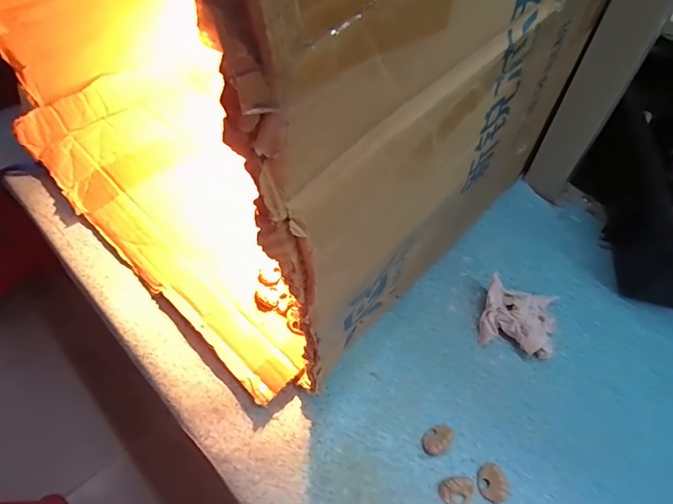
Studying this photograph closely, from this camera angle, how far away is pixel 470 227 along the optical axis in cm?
42.8

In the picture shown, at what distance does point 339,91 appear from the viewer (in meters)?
0.151

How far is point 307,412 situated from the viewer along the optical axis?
0.336 meters

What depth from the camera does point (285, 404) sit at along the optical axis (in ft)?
1.122

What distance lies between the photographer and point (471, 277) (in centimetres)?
40.5

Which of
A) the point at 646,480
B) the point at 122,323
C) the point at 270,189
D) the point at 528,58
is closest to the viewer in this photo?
the point at 270,189

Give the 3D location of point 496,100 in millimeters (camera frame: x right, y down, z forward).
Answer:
(97, -92, 259)

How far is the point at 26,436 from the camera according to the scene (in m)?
1.625

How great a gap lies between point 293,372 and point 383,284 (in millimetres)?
101

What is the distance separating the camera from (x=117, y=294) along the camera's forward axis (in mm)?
401

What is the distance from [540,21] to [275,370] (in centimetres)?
29.5

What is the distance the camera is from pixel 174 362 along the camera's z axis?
1.185 feet

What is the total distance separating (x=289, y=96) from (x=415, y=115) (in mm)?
83

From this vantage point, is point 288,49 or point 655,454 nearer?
point 288,49

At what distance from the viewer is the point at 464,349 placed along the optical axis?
1.196 feet

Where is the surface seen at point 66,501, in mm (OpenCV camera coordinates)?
(-596, 555, 1011)

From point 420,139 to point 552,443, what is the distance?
26.2 cm

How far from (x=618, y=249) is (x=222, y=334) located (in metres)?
0.368

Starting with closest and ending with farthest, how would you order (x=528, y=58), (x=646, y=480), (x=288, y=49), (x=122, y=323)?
(x=288, y=49) < (x=528, y=58) < (x=646, y=480) < (x=122, y=323)

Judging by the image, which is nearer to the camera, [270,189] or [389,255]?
[270,189]

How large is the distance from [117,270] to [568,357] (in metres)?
0.407

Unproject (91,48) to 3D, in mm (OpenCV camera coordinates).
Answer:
(-243, -203, 452)

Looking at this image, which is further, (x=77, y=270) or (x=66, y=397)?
(x=66, y=397)
